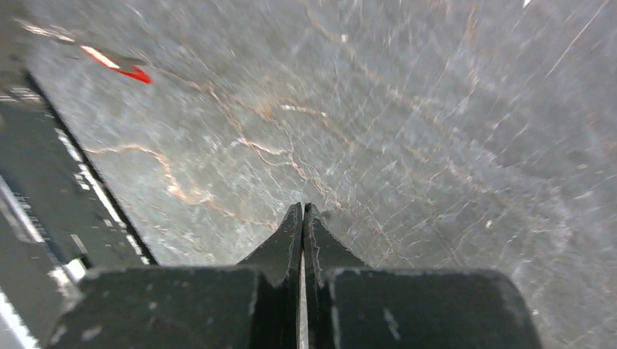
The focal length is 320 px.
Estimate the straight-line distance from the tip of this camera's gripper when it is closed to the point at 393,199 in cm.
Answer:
10.1

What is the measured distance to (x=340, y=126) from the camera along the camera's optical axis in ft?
0.74

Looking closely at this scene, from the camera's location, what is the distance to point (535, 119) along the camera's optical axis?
0.22 meters

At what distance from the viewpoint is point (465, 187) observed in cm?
22.3

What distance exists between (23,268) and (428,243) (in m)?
0.31

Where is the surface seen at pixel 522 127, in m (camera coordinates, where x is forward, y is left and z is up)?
(0.219, -0.151, 0.034)

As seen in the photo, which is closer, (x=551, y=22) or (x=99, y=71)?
(x=551, y=22)

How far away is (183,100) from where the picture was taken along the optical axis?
0.769ft

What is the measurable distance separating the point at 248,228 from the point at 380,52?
0.16m

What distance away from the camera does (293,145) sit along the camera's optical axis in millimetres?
230

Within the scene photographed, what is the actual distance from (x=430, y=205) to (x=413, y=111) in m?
0.07

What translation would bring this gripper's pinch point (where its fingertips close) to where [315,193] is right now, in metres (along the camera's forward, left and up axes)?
(0.081, -0.008, 0.004)

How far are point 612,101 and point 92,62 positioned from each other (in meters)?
0.38

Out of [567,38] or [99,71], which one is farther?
[99,71]

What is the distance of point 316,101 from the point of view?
0.23 meters

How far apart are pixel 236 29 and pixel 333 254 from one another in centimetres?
20.1

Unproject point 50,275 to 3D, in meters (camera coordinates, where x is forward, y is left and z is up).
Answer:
(0.246, 0.202, -0.079)

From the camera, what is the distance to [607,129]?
0.705ft

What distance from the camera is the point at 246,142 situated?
23.3 centimetres

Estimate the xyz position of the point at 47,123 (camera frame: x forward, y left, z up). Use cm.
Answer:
(24.2, 20.2, 4.0)

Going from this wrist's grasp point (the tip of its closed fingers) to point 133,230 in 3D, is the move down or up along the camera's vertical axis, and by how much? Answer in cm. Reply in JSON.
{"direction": "down", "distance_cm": 2.6}

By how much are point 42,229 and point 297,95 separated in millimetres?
226

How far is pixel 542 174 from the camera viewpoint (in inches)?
8.63

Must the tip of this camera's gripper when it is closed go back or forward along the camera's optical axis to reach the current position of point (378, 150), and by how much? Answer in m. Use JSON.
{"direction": "forward", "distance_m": 0.077}
